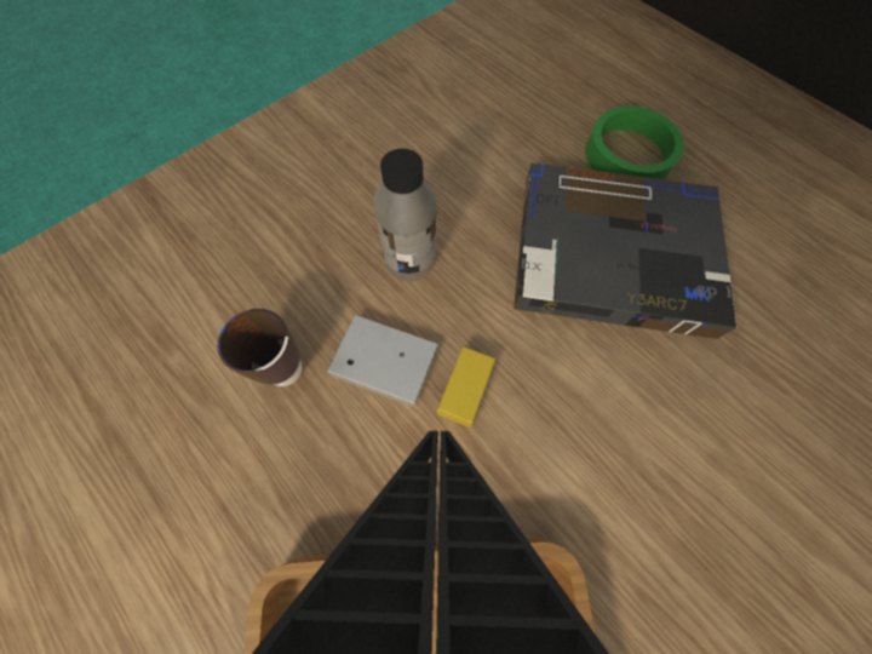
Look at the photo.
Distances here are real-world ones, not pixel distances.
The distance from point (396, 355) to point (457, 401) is 6.4 cm.
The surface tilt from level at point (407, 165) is 0°.
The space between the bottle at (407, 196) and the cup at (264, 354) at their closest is 10.4 cm.
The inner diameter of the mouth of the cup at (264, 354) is 4.6 cm.
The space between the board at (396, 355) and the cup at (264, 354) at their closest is 2.2 cm.
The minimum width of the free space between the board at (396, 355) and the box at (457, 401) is 1.9 cm.
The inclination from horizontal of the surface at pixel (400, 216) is 64°.
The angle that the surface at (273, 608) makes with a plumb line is 1°.
